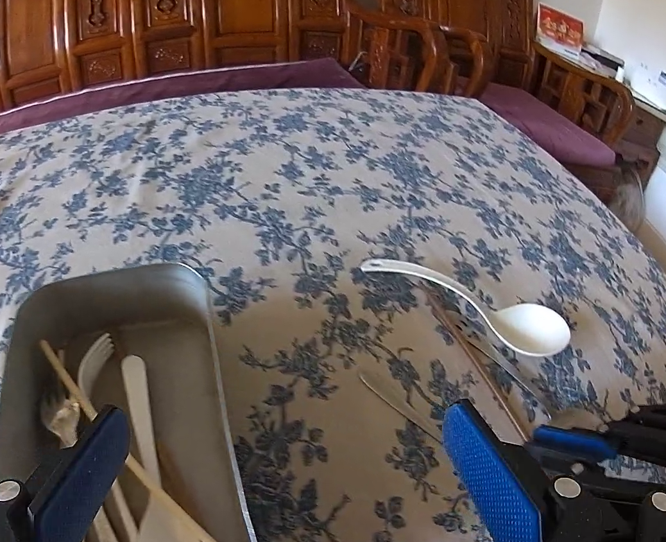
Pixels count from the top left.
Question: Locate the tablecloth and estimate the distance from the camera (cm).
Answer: column 289, row 180, 40 cm

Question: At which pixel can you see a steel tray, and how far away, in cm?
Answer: column 187, row 372, 23 cm

